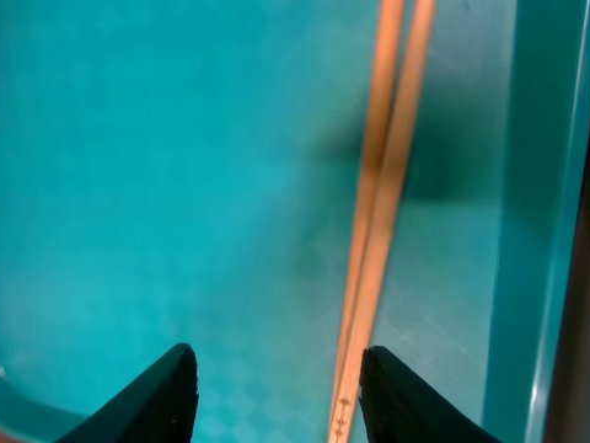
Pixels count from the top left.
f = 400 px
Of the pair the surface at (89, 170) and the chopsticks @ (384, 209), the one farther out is the surface at (89, 170).
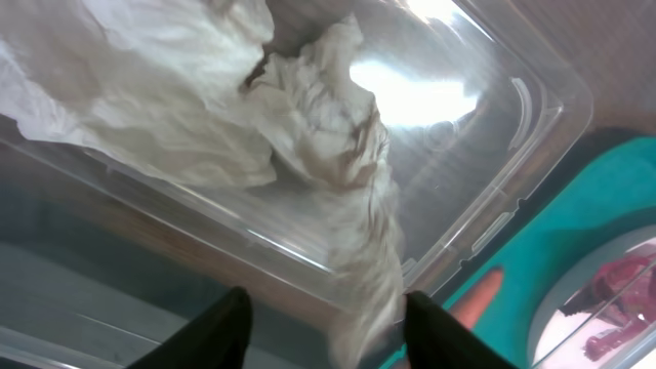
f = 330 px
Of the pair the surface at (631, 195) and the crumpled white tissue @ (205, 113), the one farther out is the surface at (631, 195).
